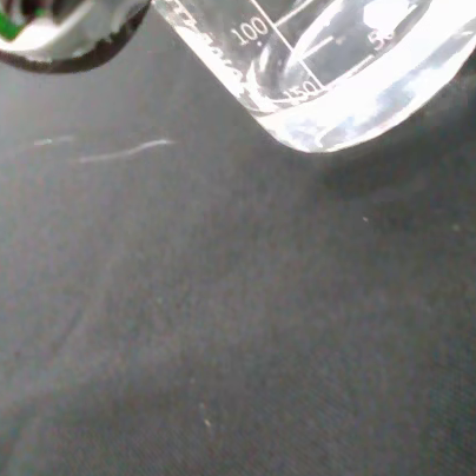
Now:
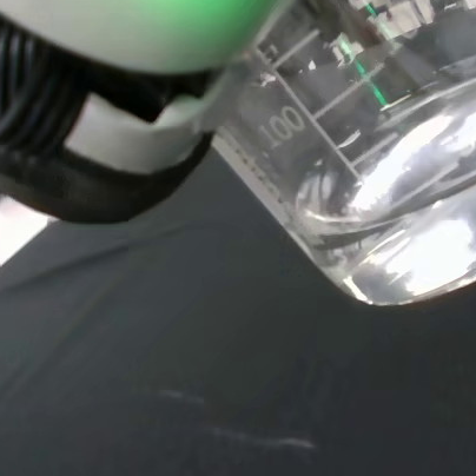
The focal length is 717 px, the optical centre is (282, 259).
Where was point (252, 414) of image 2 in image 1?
[117, 132]
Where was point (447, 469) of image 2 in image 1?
hidden
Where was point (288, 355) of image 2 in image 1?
[151, 66]
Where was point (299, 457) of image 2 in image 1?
[159, 154]
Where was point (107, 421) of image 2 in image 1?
out of view
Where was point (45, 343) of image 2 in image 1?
out of view
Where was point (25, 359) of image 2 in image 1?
out of view
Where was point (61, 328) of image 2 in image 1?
out of view
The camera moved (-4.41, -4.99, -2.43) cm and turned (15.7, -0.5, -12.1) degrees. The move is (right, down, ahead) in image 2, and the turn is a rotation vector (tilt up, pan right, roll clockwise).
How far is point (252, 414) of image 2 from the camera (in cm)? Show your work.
In image 1: (117, 132)
Lens distortion: small
Corrected for the turn = (117, 132) rotated by (-15.7, 0.5, 12.1) degrees = (135, 298)
Disparity in x = 135 - 252 = -117 px
Pixels from centre = 135 - 282 = -147 px
Depth = (focal length · move right - pixels from centre · move ahead) / disparity = (717 · (-4.41) - (-147) · (-2.43)) / (-117) = (-3161.97 - 357.21) / (-117) = -3519.18 / (-117) = 30.1 cm
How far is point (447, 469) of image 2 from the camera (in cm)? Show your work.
In image 1: hidden, so can't triangulate
Estimated depth ≈ 22.9 cm
